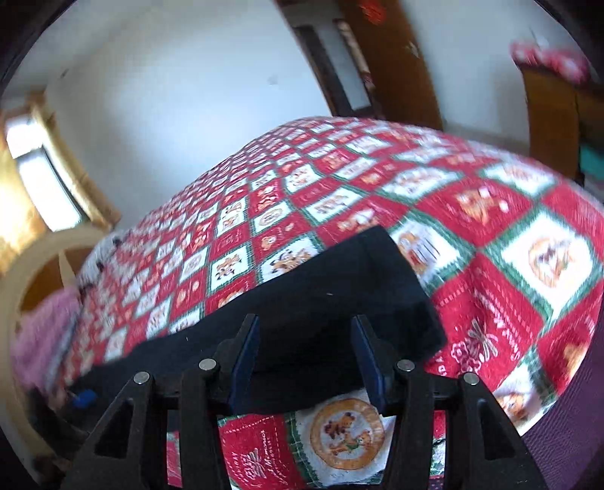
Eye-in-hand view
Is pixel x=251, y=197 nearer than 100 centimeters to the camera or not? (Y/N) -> Y.
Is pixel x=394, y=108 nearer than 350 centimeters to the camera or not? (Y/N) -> Y.
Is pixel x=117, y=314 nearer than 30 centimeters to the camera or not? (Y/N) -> N.
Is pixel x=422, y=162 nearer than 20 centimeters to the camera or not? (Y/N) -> N.
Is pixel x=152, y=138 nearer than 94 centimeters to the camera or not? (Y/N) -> N.
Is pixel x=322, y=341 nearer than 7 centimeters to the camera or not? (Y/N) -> N.
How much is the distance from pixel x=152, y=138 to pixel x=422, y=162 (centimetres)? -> About 251.0 centimeters.
